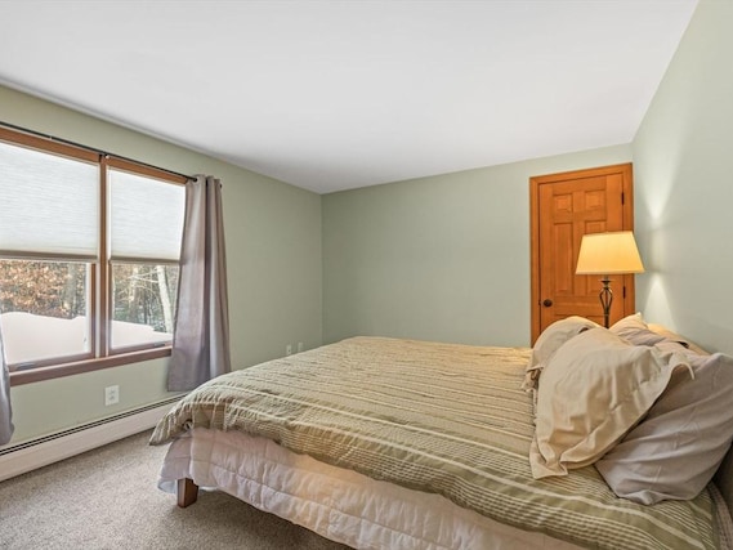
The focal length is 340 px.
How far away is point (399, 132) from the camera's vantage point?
2.75 meters

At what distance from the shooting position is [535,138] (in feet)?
9.37

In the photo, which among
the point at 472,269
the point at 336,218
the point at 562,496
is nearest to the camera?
the point at 562,496

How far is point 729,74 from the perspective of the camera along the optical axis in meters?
1.21

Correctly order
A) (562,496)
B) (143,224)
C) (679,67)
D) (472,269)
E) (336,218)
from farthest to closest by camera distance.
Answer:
(336,218) > (472,269) > (143,224) > (679,67) > (562,496)

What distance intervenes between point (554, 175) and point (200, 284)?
3450 millimetres

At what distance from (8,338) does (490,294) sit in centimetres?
379

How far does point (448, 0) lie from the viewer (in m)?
1.46

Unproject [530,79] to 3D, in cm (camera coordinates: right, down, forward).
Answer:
(99, -118, 204)

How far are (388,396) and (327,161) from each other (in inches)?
100

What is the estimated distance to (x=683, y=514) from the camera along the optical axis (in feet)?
2.72

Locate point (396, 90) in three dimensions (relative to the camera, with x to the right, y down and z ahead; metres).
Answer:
(0.19, -1.17, 2.16)

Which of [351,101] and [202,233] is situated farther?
[202,233]

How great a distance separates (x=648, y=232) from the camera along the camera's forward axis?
2.42 m

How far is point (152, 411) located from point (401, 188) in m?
3.29

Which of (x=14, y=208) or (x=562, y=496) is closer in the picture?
(x=562, y=496)

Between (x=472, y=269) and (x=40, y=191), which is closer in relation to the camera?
(x=40, y=191)

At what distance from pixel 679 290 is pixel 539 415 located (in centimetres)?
122

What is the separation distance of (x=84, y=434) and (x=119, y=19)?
256cm

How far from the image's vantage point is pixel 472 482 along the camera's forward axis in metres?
1.05

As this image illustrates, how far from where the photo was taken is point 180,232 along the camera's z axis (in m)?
3.12

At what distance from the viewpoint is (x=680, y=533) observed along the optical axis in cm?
79

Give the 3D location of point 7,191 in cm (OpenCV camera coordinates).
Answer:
(-225, -52, 217)
